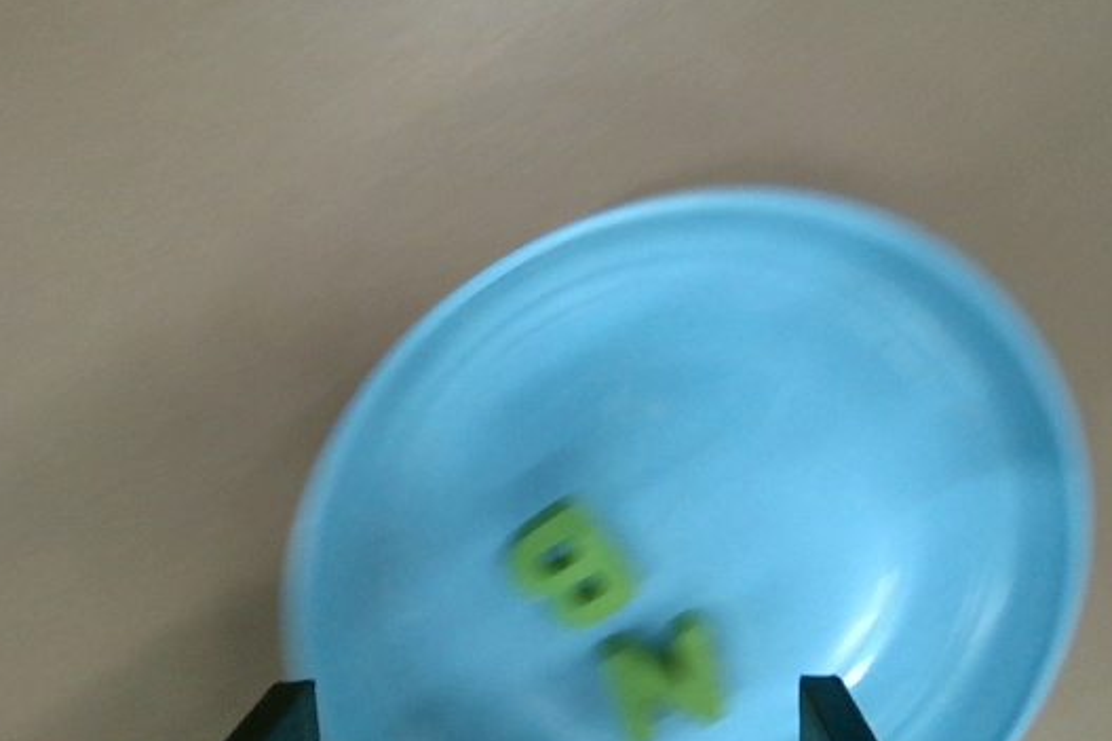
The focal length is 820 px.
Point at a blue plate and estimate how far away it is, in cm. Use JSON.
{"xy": [807, 425], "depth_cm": 21.5}
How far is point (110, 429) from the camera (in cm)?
18.7
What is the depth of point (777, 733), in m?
0.23
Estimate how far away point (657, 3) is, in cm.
18.6
